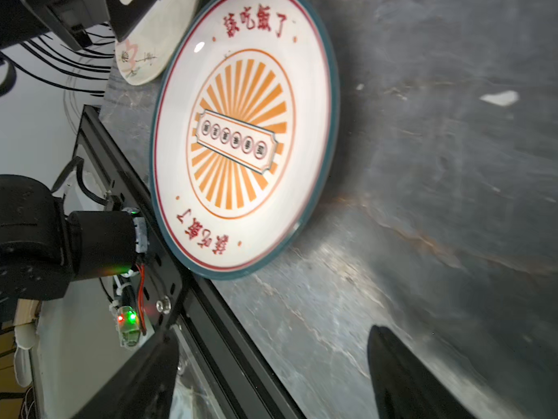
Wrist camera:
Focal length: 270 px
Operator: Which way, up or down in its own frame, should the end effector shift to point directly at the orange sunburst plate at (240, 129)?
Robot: up
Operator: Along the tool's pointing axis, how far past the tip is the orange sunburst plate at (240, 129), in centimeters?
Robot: 14.7 cm
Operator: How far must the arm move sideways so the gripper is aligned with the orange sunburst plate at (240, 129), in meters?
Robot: 0.027 m left
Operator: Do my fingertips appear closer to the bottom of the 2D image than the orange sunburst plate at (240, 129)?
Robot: yes
